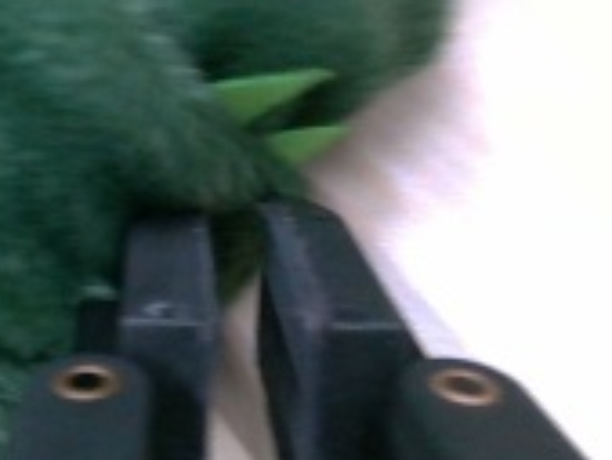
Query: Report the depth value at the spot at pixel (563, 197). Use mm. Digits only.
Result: 139
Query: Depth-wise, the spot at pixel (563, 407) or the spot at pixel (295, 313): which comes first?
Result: spot at pixel (295, 313)
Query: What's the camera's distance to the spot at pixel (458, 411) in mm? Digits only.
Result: 68
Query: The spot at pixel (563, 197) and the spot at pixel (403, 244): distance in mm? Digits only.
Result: 27
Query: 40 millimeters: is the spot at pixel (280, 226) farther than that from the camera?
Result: Yep
